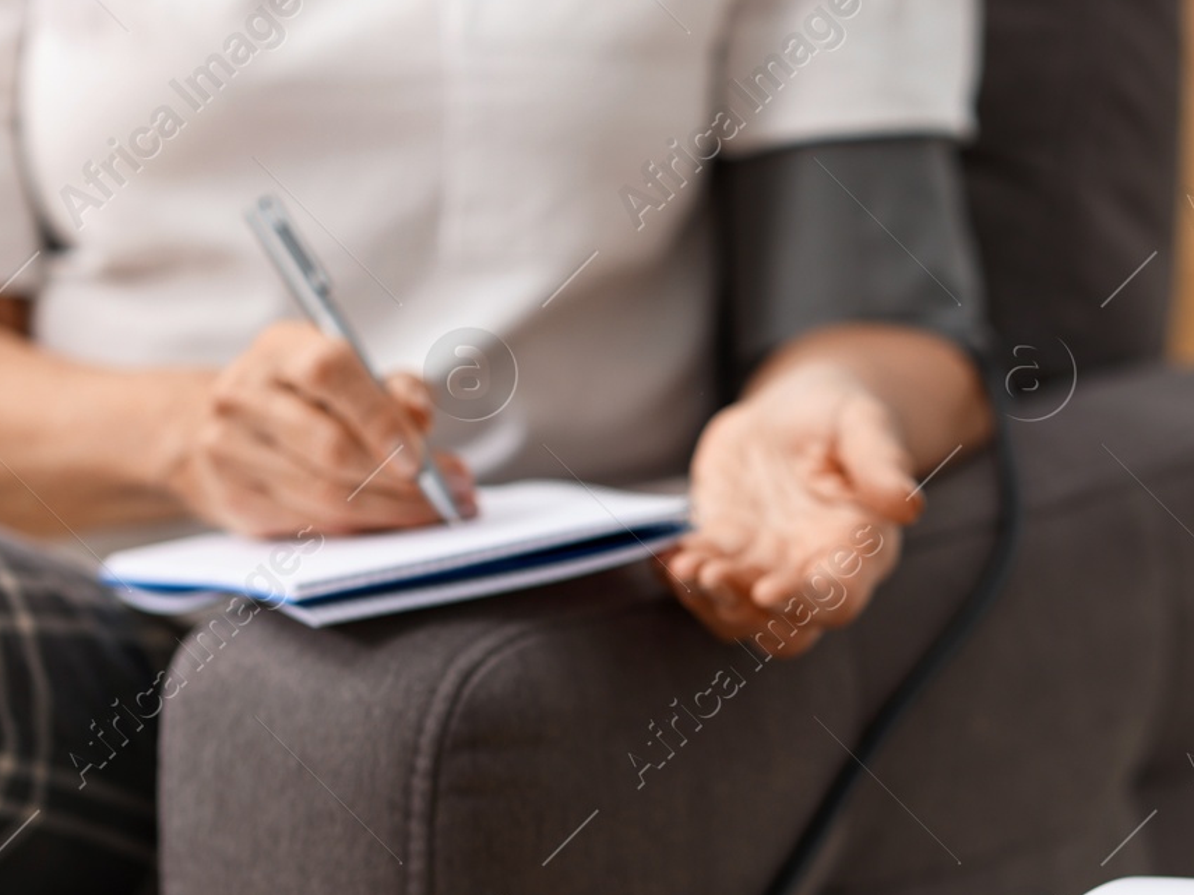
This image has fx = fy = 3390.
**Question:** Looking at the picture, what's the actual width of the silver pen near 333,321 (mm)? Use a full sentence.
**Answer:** The silver pen near 333,321 is roughly 10 mm across.

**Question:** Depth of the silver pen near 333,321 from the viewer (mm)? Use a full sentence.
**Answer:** The silver pen near 333,321 sits 1211 mm from the camera.

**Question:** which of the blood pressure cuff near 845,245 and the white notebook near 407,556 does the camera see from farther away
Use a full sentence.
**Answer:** Of the blood pressure cuff near 845,245 and the white notebook near 407,556, the more distant from the viewpoint is the blood pressure cuff.

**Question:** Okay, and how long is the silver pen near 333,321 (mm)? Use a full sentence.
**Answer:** The real-world length of the silver pen near 333,321 comes to approximately 136 mm.

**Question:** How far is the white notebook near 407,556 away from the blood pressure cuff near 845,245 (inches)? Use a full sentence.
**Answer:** The distance of the white notebook near 407,556 from the blood pressure cuff near 845,245 is about 12.6 in.

